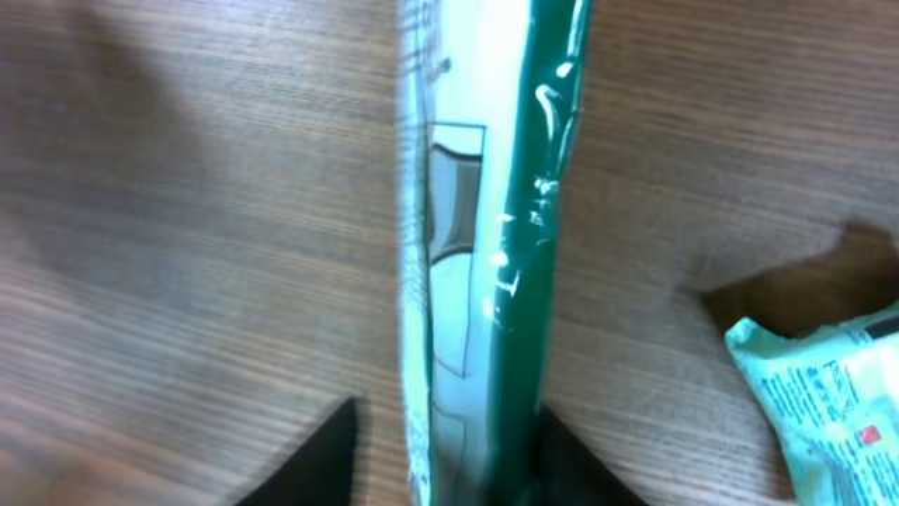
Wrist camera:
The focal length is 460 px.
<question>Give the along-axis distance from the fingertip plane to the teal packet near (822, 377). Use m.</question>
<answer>0.049 m.</answer>
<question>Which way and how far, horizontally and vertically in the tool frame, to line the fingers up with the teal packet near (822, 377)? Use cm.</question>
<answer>12.6 cm right, 3.0 cm down.</answer>
